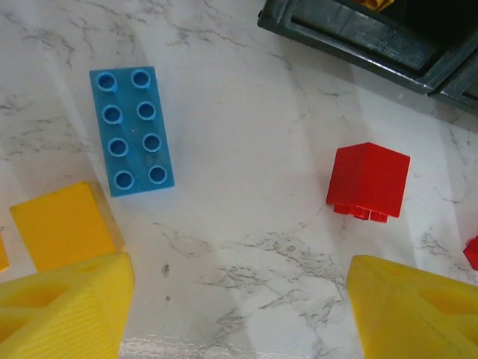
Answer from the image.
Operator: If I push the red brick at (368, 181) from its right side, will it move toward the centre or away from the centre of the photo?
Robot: toward the centre
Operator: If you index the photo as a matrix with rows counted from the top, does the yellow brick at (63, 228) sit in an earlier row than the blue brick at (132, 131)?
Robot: no
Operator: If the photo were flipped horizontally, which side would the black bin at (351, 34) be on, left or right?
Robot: left
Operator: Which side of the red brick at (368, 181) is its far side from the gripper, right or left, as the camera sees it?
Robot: right
